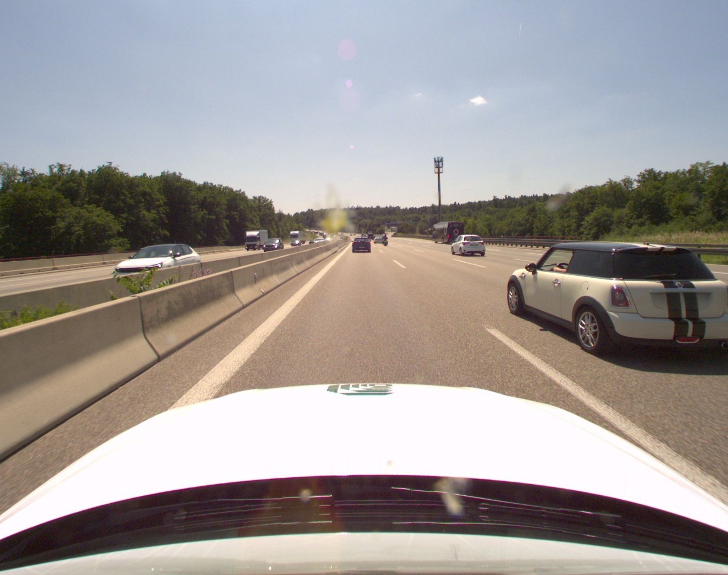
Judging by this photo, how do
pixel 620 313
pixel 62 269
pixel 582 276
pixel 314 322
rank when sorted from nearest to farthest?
pixel 620 313, pixel 582 276, pixel 314 322, pixel 62 269

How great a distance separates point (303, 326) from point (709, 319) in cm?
517

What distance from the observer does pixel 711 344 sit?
372cm

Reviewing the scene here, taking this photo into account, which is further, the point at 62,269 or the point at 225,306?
the point at 62,269

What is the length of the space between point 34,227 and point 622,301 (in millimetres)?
90111

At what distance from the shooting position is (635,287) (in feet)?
14.7

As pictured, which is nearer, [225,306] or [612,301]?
[612,301]

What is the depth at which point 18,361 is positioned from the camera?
317 cm

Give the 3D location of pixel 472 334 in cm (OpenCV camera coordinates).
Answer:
(159, 67, 610)

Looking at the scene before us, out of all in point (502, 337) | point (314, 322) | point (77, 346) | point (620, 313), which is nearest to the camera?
point (77, 346)

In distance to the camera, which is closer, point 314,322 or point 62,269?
point 314,322

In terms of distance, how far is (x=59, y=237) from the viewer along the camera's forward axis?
2771 inches

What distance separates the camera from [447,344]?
574 cm

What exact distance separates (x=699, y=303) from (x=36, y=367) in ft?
18.4

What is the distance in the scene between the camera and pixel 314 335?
621 cm

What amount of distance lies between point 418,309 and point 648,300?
4.44 meters

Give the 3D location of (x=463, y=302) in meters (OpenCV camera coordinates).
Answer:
(2.19, 0.30, 8.99)

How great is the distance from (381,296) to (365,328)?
10.9ft

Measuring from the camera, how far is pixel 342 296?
991 cm

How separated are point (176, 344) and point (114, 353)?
3.24 feet

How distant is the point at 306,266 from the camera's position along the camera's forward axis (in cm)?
1774

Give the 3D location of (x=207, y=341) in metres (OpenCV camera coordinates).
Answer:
(-2.28, 0.75, 5.94)

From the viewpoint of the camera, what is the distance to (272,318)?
7526 millimetres
